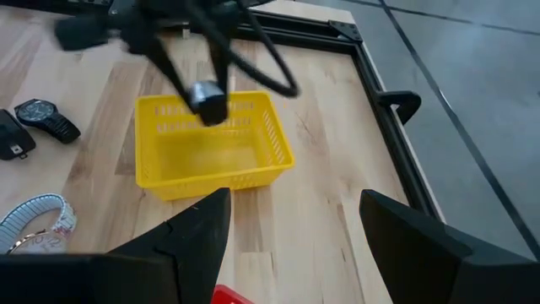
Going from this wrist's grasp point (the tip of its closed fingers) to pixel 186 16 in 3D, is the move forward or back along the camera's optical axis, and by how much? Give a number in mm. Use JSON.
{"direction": "forward", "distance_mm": 110}

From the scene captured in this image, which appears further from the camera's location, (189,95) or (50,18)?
(50,18)

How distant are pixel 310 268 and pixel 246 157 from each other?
15.0 centimetres

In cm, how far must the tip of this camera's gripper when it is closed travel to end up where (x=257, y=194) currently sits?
21.5

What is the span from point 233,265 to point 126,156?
0.173 m

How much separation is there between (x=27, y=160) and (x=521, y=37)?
178.58 inches

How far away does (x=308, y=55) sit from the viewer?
0.509m

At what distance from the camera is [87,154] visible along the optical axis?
30.6cm

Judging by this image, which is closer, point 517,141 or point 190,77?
point 190,77

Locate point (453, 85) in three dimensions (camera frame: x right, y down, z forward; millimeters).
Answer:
(1555, -566, 2297)

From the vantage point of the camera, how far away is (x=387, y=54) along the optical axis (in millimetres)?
2374

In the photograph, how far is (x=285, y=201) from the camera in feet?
1.060

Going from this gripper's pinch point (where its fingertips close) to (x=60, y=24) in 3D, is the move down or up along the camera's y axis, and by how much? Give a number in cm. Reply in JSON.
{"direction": "up", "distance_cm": 10.6}

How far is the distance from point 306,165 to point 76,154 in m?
0.270

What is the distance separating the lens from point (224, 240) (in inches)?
3.77

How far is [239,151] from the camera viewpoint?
0.351 m

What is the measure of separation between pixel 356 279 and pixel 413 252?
0.244 m

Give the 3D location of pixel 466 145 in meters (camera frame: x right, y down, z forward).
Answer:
(1.358, -0.050, 1.877)

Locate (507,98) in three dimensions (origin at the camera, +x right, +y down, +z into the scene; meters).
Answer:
(2.061, -0.470, 2.353)

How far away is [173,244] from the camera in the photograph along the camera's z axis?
0.209 ft

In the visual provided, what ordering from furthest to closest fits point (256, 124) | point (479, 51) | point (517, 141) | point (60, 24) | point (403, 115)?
point (479, 51) > point (517, 141) > point (403, 115) > point (256, 124) > point (60, 24)

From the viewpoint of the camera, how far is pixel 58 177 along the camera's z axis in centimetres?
28.5

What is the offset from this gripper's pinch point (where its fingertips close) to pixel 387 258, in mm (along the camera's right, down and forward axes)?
(27, 15, -23)

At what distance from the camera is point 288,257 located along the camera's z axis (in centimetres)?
28.6

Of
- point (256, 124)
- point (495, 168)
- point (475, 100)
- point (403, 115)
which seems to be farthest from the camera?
point (475, 100)

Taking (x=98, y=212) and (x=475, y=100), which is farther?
(x=475, y=100)

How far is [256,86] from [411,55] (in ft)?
8.265
